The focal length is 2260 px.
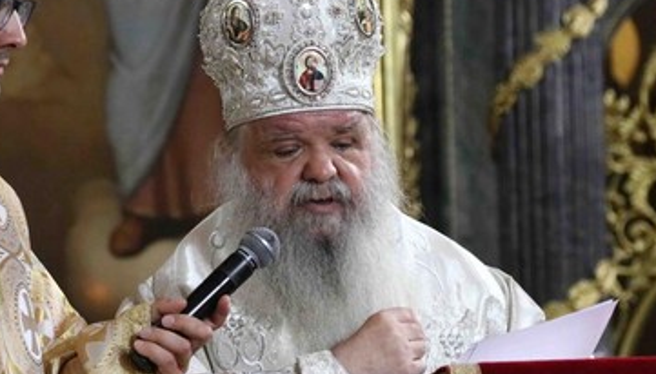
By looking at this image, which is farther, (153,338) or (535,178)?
(535,178)

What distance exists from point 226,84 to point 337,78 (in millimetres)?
241

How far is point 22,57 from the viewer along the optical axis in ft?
22.0

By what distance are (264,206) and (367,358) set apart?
426mm

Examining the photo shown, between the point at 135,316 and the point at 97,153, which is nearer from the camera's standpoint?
the point at 135,316

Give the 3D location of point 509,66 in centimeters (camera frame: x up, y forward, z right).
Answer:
(36, 681, 55)

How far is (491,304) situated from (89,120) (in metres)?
2.69

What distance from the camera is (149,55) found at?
6.81m

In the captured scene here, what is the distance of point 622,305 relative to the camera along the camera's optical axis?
741 cm

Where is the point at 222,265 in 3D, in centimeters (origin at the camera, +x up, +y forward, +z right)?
(-11, 319, -15)

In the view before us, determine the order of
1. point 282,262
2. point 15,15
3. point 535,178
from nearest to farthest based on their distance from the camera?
point 15,15
point 282,262
point 535,178

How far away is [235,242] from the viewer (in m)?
4.24

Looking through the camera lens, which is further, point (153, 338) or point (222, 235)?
point (222, 235)

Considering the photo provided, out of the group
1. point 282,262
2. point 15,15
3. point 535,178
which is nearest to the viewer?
point 15,15

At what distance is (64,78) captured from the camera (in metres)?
6.74

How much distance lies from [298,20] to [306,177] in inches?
15.3

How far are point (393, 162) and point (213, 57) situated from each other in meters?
0.41

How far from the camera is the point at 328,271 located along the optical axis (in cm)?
418

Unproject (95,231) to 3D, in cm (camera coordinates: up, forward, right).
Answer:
(-13, 674, -70)

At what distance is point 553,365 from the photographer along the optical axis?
9.57 feet

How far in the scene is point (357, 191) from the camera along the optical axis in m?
4.12

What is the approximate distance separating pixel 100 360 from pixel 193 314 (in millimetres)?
240

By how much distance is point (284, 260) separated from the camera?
4171 millimetres
